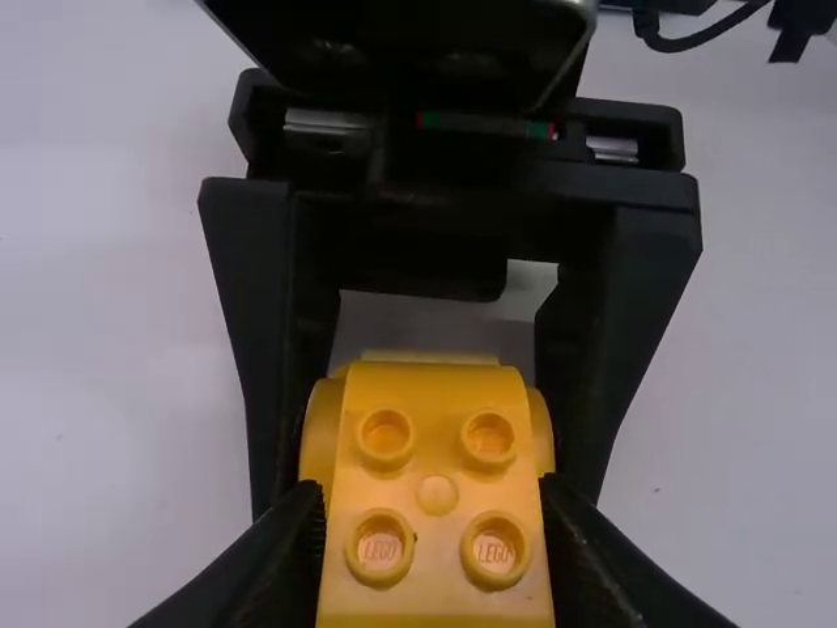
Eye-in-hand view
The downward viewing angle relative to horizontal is 52°.
